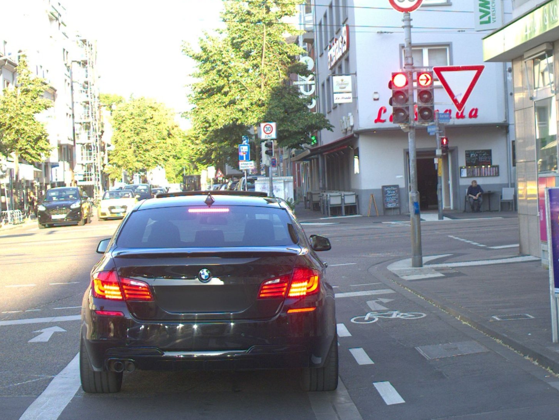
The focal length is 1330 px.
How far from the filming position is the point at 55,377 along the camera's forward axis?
10.8 m

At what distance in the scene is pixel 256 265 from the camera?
894cm

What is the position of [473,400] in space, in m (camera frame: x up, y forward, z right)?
(-1.30, 9.13, 1.33)

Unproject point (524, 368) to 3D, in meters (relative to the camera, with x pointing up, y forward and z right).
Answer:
(-1.22, 10.30, 1.90)

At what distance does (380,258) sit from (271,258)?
15.3 metres

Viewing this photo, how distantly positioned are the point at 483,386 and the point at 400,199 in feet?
133

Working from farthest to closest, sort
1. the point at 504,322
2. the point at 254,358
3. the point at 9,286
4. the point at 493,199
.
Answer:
the point at 493,199
the point at 9,286
the point at 504,322
the point at 254,358

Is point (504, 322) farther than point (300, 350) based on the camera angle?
Yes

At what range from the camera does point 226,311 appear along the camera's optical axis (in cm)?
888

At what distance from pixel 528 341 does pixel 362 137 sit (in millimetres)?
40043

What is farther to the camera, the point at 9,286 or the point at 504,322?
the point at 9,286

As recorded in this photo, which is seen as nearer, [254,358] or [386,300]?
[254,358]

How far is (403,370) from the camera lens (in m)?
10.8

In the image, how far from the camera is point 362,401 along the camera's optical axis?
9.48 m

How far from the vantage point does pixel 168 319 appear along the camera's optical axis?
8868 millimetres

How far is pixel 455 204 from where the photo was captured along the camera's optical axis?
52503 millimetres

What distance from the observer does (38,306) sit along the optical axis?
17264mm

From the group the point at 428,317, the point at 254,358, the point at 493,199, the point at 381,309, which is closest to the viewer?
the point at 254,358

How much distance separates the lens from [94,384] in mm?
9597

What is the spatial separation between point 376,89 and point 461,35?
12.4 ft

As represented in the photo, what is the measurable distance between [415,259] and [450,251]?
7.09ft

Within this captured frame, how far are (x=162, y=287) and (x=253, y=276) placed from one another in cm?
63

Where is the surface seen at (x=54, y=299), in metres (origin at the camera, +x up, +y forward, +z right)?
(-1.22, 18.27, -3.10)
